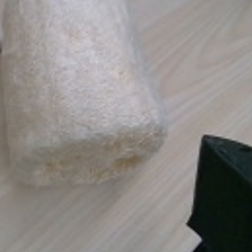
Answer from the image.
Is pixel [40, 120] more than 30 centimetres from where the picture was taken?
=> No
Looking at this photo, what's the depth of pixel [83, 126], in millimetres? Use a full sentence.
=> Pixel [83, 126] is at a depth of 145 millimetres.
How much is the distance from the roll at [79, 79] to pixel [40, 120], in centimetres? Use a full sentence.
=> The distance separating the roll at [79, 79] and pixel [40, 120] is roughly 2.0 centimetres.
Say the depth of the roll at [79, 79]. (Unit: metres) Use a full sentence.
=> From the viewpoint of this photo, the roll at [79, 79] is 0.152 metres away.
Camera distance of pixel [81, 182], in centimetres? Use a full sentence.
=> Pixel [81, 182] is at a depth of 19.5 centimetres.
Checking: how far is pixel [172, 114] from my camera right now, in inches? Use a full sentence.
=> The camera sees pixel [172, 114] at a depth of 9.8 inches.
